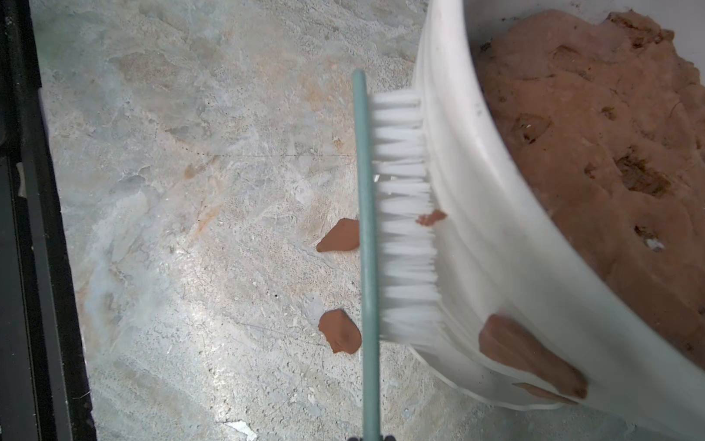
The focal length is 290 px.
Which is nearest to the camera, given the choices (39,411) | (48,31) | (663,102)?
(663,102)

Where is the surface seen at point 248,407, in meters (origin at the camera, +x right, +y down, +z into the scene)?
(-0.071, 0.121, 0.200)

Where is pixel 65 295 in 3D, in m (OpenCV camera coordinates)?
(-0.205, 0.051, 0.217)

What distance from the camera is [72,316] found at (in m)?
0.214

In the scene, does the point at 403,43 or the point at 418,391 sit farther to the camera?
the point at 403,43

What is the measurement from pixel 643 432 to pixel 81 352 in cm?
41.1

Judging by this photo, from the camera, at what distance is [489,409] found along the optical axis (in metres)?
0.205

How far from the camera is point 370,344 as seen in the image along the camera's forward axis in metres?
0.079

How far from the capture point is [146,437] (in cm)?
19.8

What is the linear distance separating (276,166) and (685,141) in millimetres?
233

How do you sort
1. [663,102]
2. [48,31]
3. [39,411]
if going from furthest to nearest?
1. [48,31]
2. [39,411]
3. [663,102]

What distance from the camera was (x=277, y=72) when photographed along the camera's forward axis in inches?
10.32

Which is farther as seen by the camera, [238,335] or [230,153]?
[230,153]

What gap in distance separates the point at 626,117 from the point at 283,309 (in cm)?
21.5

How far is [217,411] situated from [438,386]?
156mm

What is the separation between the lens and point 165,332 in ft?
0.692

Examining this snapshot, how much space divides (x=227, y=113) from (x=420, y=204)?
0.729ft

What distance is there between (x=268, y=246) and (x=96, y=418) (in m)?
0.155

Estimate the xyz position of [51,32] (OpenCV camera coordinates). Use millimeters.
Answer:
(-260, -151, 269)

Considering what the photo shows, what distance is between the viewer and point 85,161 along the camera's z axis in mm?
241

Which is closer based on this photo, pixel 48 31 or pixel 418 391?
pixel 418 391

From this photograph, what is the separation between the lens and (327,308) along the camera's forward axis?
0.215 meters

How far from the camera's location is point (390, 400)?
0.677 feet
